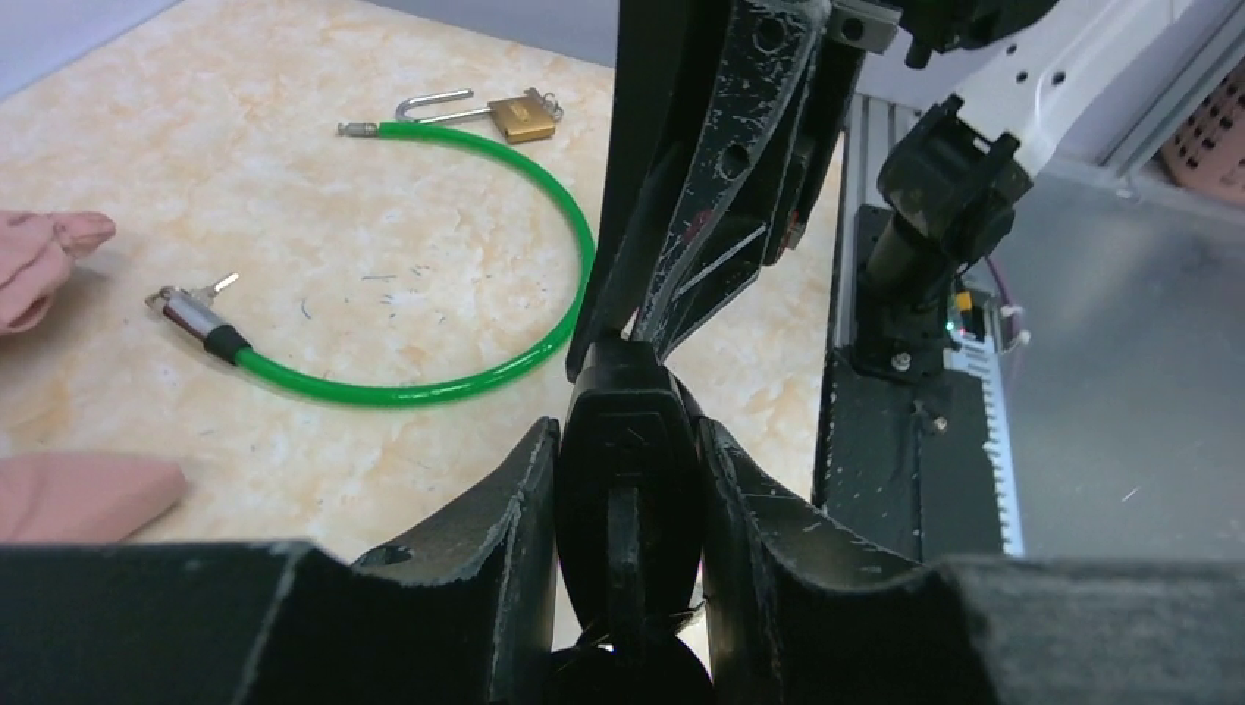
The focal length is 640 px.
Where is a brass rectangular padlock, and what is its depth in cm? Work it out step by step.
Pixel: (524, 116)
Endpoints: (395, 116), (561, 116)
Size in the image = 561 − 395 = 166 px
Actual size ≈ 15.3 cm
Distance from the camera = focal length × actual size / size in the image = 640 × 15.3 / 166 = 59.0 cm
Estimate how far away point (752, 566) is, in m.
0.08
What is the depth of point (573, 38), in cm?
70.6
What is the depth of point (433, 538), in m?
0.08
